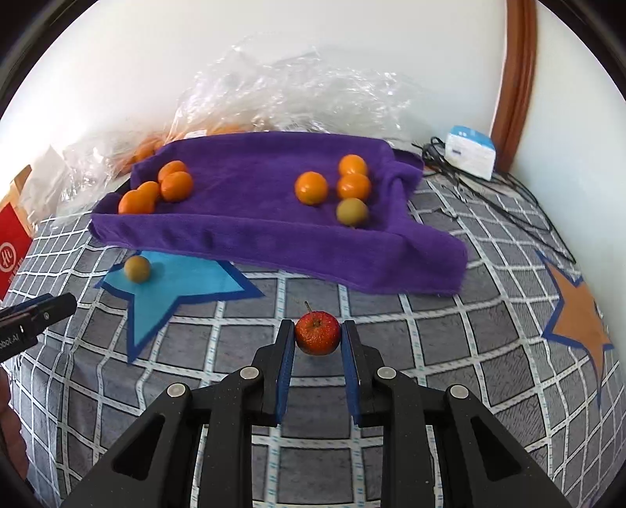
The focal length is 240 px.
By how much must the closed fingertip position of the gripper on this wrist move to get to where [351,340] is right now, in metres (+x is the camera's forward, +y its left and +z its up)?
(-0.034, -0.013, 0.006)

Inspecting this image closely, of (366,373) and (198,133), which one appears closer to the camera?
(366,373)

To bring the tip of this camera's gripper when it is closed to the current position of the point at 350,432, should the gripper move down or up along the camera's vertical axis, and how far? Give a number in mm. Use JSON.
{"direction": "down", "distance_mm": 52}

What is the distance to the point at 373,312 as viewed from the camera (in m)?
0.154

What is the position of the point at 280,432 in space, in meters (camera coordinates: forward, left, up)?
(0.104, 0.019, -0.088)

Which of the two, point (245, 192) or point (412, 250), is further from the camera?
point (245, 192)

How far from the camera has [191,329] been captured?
14.3cm

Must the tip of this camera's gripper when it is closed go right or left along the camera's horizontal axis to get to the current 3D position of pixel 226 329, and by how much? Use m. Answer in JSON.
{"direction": "left", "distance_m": 0.060}

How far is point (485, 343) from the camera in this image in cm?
13.0

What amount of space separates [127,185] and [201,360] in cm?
26.0

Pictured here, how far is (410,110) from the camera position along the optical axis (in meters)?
0.391

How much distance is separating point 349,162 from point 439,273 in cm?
15.4

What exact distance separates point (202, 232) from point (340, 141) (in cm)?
21.8

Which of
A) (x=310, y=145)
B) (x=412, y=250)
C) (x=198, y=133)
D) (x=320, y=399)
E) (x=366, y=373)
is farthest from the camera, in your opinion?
(x=198, y=133)

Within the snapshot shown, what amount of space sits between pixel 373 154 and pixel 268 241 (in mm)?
199

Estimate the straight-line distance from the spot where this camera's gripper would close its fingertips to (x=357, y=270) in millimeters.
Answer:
53

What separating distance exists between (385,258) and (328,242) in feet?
0.127

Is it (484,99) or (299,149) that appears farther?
(484,99)

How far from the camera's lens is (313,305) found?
159 mm

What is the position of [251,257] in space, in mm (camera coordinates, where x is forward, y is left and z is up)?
(174, 49, 6)

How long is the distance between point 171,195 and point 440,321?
283 millimetres

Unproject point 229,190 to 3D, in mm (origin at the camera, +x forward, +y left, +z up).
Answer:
(248, 98, 84)

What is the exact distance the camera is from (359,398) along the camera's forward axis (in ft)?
0.221

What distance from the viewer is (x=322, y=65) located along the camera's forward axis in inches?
12.45

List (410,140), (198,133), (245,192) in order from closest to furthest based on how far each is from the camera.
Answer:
(245,192), (198,133), (410,140)

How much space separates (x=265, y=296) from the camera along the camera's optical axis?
163mm

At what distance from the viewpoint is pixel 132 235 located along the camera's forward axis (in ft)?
0.588
